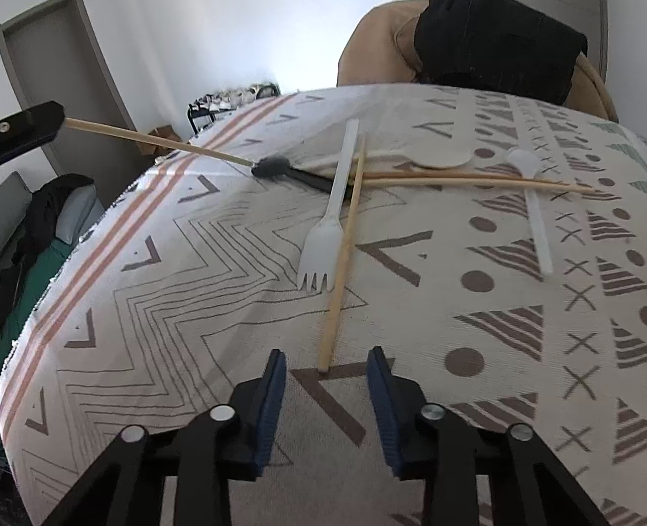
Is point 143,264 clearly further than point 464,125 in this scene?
No

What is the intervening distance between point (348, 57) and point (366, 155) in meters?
0.368

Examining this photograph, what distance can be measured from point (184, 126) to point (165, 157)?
2.211m

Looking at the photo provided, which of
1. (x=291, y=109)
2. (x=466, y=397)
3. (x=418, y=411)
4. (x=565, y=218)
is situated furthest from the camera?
(x=291, y=109)

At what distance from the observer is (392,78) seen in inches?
17.09

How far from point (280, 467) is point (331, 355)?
56 mm

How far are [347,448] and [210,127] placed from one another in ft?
1.508

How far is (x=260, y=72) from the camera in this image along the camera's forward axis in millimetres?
1630

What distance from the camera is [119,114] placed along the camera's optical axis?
191.2 centimetres

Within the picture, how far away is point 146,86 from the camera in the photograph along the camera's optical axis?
1891 millimetres

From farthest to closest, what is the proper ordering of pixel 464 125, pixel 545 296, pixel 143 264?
pixel 464 125 → pixel 143 264 → pixel 545 296

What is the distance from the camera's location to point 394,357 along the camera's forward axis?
129 millimetres

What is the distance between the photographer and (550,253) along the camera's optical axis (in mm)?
144

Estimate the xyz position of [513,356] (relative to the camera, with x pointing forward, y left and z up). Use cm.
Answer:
(11.4, -8.6, -4.1)

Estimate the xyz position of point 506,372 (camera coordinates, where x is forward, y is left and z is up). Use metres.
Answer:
(0.110, -0.080, -0.047)

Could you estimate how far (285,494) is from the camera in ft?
0.309

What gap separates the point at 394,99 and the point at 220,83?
192.9 centimetres

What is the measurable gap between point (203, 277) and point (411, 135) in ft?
0.707

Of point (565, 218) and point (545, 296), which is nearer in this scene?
point (545, 296)

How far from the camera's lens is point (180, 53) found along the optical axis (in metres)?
1.610

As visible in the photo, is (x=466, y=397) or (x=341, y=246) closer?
(x=466, y=397)

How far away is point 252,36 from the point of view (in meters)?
1.437

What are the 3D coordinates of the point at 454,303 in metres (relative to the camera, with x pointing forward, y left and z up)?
(0.141, -0.065, -0.020)
